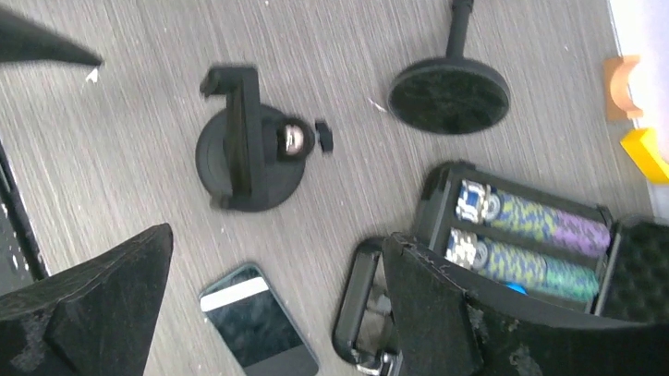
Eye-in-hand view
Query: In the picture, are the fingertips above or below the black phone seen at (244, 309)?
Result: In the picture, the fingertips are above the black phone seen at (244, 309).
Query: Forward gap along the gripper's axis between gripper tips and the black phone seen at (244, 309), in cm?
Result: Looks like 8.7cm.
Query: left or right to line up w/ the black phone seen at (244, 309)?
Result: Left.
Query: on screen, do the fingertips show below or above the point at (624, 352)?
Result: In the image, the fingertips are above the point at (624, 352).
